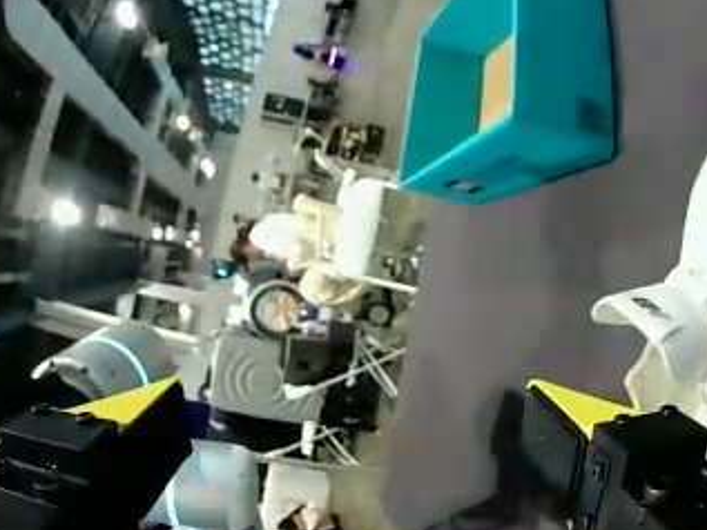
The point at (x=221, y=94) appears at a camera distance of 6787 mm.
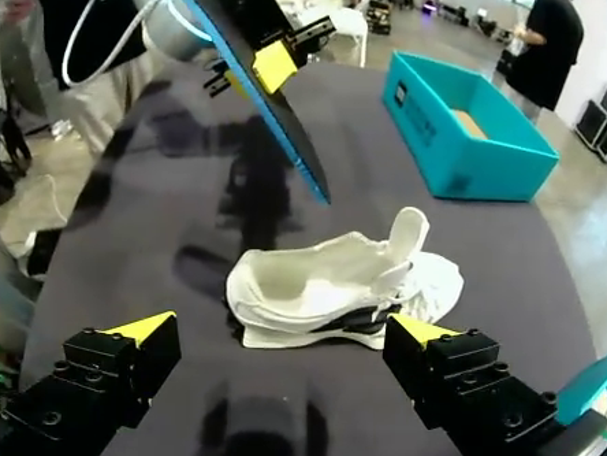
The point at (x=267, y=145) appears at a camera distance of 522 mm.
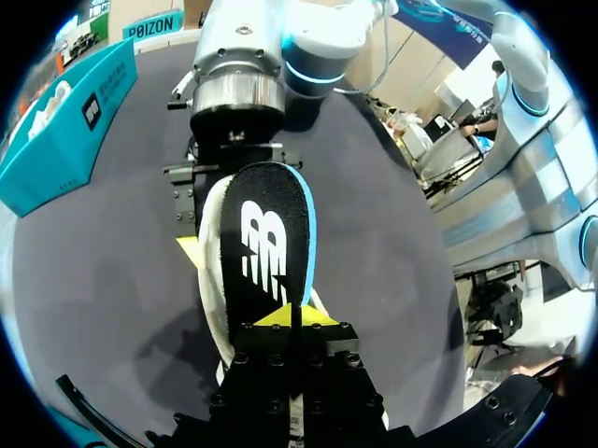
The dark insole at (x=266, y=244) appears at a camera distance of 112 mm.
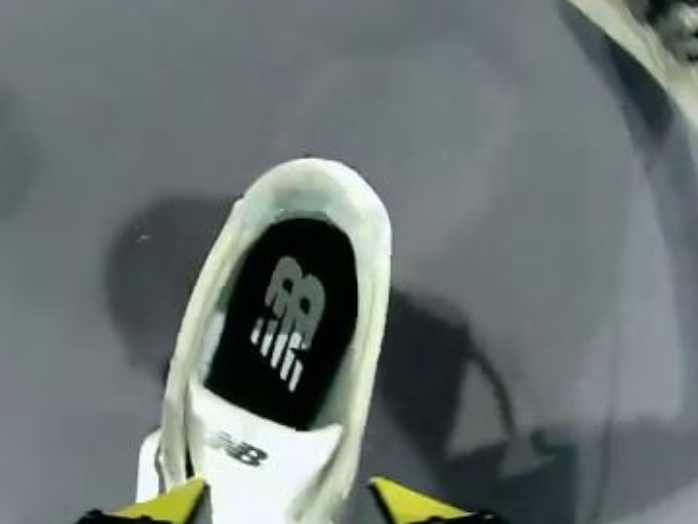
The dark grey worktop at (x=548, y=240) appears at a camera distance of 263 mm.
